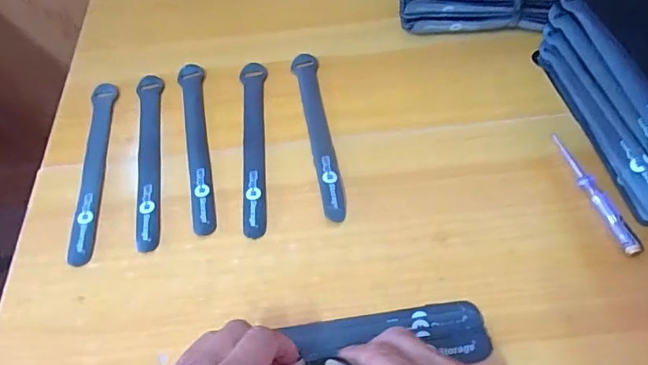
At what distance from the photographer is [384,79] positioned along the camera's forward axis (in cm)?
48.2

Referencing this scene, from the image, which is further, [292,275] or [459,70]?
[459,70]

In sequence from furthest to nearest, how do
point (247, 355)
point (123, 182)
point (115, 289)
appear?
point (123, 182) > point (115, 289) > point (247, 355)

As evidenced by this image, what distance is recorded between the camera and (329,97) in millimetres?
469

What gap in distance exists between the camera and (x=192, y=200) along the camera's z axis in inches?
16.18

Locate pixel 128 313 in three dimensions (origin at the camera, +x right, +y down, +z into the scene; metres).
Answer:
(-0.151, 0.101, 0.365)

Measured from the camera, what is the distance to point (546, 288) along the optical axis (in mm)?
356

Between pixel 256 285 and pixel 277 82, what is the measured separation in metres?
0.22

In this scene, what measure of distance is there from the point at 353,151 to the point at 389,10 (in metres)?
0.19

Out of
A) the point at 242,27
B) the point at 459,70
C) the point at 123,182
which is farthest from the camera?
the point at 242,27

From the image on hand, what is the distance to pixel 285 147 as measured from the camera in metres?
0.44

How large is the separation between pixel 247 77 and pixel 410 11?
7.13 inches

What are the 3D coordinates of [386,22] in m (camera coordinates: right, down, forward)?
(0.068, -0.175, 0.516)

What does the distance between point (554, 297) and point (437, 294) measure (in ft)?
0.28

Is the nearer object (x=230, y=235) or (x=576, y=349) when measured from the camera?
(x=576, y=349)

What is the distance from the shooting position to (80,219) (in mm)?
405

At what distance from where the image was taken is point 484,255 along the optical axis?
0.37m

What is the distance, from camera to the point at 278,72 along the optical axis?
19.37 inches

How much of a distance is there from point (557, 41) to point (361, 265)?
0.27 m

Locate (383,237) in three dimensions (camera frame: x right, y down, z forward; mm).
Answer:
(48, 45, 385)

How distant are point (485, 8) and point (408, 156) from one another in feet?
0.57

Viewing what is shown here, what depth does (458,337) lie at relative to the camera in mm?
331
